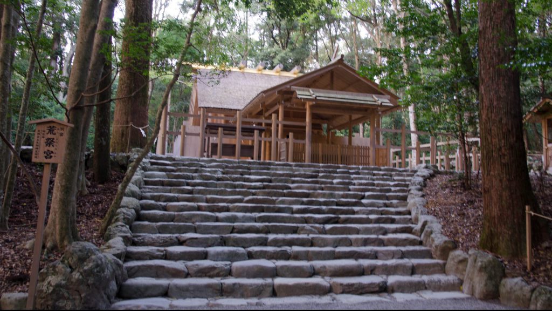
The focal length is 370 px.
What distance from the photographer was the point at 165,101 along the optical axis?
6664 millimetres

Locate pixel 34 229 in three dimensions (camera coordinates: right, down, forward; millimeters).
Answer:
(-4180, 1272, 6469)

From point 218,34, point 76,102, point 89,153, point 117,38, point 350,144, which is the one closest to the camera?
point 76,102

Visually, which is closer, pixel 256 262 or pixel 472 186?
pixel 256 262

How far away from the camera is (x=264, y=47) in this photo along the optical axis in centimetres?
2703

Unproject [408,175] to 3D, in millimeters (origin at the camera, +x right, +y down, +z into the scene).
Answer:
(3612, 537, 10211)

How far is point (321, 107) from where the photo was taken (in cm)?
1389

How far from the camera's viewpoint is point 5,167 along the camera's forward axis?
22.0 feet

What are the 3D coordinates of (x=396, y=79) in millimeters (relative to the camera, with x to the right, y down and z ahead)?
(2818, -1771, 8750)

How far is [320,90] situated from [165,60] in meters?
7.54

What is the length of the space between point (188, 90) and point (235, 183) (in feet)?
76.3

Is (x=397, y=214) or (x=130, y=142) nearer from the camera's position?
(x=397, y=214)

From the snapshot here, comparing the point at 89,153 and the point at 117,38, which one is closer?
the point at 117,38

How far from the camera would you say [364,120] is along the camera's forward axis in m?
15.2

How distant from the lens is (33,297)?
390 centimetres

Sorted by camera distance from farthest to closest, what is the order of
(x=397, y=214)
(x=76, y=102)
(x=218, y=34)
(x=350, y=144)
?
(x=350, y=144)
(x=218, y=34)
(x=397, y=214)
(x=76, y=102)

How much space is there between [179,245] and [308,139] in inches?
285

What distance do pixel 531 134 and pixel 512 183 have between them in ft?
66.7

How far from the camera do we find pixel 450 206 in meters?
7.61

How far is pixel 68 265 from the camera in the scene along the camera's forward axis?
4.17 m

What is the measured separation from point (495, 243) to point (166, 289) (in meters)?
4.97

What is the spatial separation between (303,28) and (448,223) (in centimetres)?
2161

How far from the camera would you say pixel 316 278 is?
5410mm
